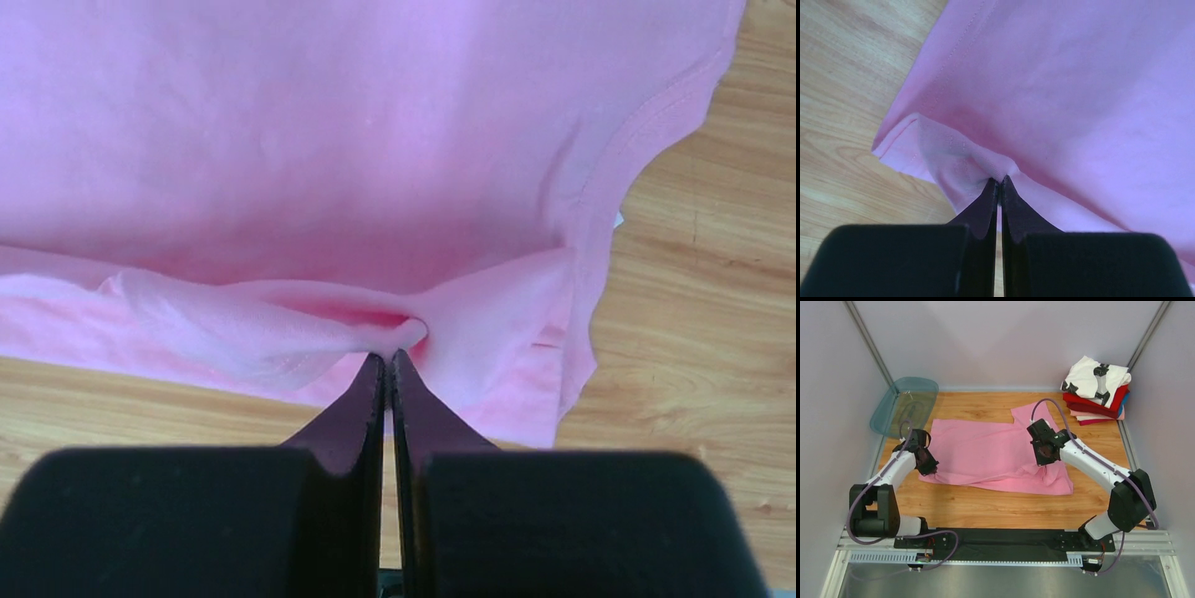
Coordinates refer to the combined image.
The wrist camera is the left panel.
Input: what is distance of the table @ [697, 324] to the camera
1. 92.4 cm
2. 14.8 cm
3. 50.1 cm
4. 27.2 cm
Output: 4
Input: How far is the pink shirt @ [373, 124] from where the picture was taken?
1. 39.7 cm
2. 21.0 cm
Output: 2
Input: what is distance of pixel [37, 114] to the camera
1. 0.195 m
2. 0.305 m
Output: 1
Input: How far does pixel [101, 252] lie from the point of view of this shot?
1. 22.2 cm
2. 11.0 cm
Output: 1
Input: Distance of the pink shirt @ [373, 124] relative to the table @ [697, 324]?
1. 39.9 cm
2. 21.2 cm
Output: 2
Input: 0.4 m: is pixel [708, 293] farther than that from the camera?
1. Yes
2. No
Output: 2
